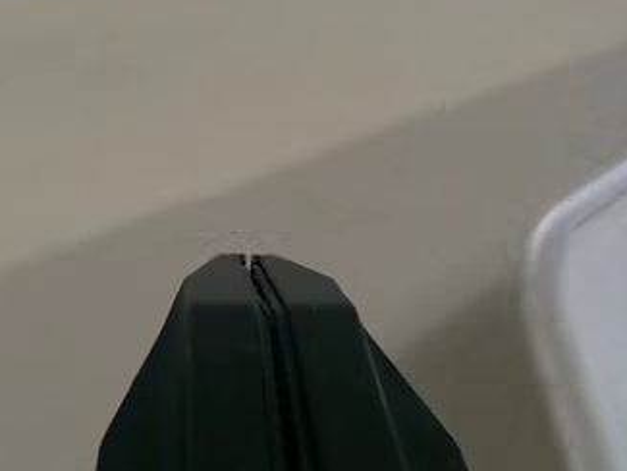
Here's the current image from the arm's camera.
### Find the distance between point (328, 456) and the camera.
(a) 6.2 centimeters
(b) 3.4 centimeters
(a) 6.2 centimeters

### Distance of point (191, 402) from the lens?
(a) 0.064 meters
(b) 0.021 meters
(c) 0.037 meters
(a) 0.064 meters

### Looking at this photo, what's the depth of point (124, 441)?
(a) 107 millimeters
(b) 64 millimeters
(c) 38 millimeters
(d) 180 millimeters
(b) 64 millimeters

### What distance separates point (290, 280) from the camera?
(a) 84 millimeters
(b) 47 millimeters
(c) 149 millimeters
(a) 84 millimeters

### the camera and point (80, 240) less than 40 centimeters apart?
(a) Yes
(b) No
(a) Yes

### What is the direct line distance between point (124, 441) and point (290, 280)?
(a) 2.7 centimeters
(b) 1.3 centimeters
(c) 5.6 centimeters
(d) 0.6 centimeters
(a) 2.7 centimeters

